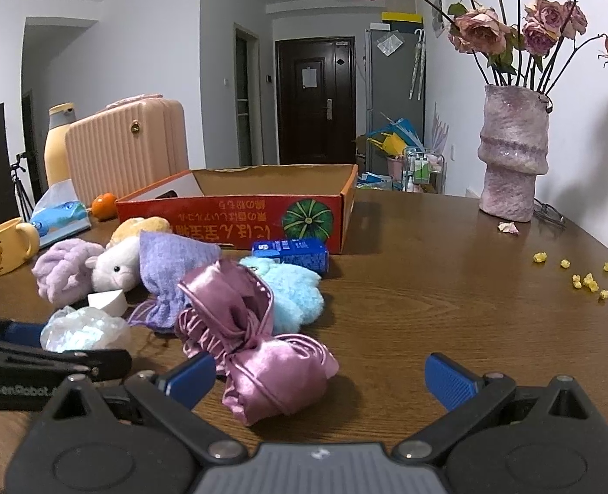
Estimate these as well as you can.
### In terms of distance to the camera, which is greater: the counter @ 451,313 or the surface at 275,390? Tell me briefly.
Probably the counter @ 451,313.

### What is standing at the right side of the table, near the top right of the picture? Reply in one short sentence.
It is a rough-textured, pinkish-grey vase holding pink flowers.

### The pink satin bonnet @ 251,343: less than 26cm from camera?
yes

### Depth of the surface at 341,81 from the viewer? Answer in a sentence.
The camera is 434.4cm from the surface at 341,81.

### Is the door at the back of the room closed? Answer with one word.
Yes

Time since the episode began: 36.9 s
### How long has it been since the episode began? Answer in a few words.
36.9 seconds

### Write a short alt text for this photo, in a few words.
Robot gripper facing a cluttered wooden table

